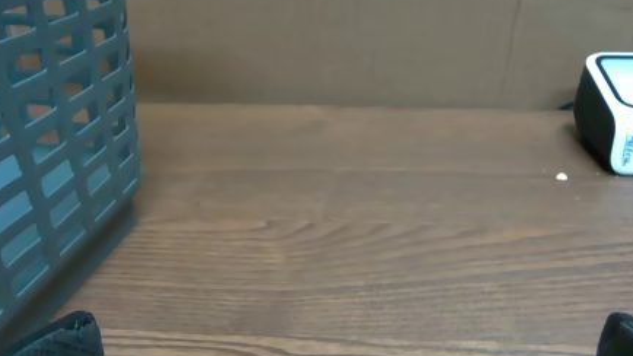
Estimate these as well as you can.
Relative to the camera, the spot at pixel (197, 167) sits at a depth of 492 mm.
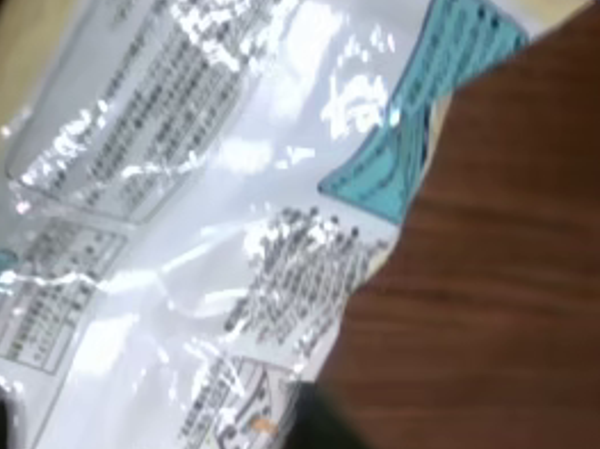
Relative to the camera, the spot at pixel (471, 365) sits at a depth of 286 mm.
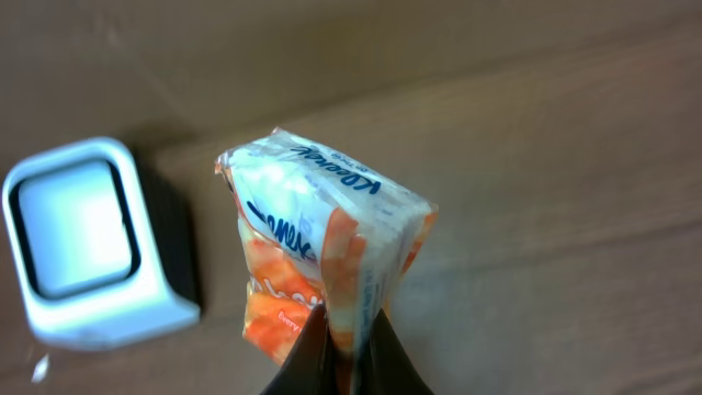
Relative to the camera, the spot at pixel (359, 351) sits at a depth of 78 mm.
